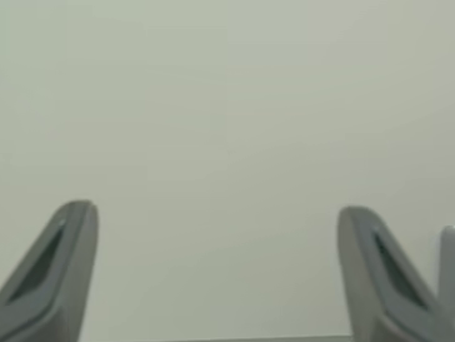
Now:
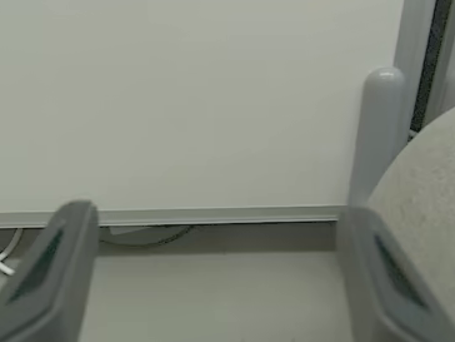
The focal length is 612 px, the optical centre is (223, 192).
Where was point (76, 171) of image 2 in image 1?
[212, 308]
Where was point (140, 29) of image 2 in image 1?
[265, 201]
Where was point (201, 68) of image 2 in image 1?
[311, 227]
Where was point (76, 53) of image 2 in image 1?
[217, 220]
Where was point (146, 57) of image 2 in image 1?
[269, 221]
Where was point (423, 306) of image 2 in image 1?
on the gripper
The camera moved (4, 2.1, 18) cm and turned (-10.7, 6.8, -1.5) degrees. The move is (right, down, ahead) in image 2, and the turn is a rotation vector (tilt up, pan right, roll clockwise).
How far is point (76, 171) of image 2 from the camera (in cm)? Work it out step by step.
Match in image 1: (212, 308)
Lens distortion: small
Corrected for the turn = (212, 308) rotated by (10.7, -6.8, 1.5) degrees = (138, 191)
Shift in x = 138 − 76 = 62 px
Pixels from centre = 138 − 223 = -85 px
Depth = (focal length × move right − pixels from centre × move ahead) ÷ shift = (612 × 4 − (-85) × 18) ÷ 62 = (2448 − (-1530)) ÷ 62 = 3978 ÷ 62 = 64.2 cm
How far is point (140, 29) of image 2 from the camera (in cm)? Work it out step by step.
Match in image 1: (265, 201)
Lens distortion: small
Corrected for the turn = (265, 201) rotated by (10.7, -6.8, 1.5) degrees = (193, 86)
Shift in y = 86 − 29 = 57 px
Pixels from centre = 86 − 192 = -106 px
Depth = (focal length × move down − pixels from centre × move ahead) ÷ shift = (612 × 2.1 − (-106) × 18) ÷ 57 = (1285.2 − (-1908)) ÷ 57 = 3193.2 ÷ 57 = 56.0 cm
